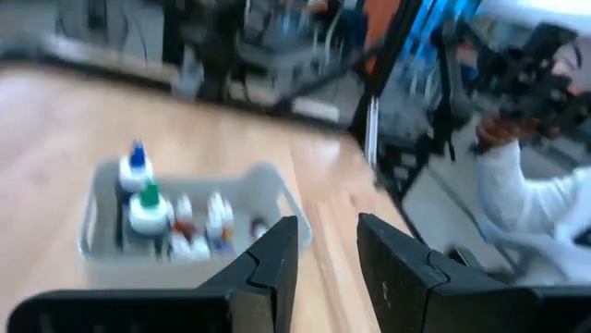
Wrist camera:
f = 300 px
How much more must the gripper move forward for its fingers to be level with the white bin at pixel (130,268)? Answer in centimeters. 7.8 cm
Which way, and how far, should the hand shift sideways to be centered on the white bin at pixel (130,268)? Answer in centimeters. left: 13.0 cm
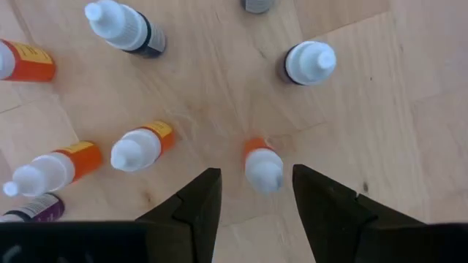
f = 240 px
Which way, and how far, should the hand shift sideways to be centered on the cap at pixel (311,58)? Answer in centimeters. right: 1.7 cm
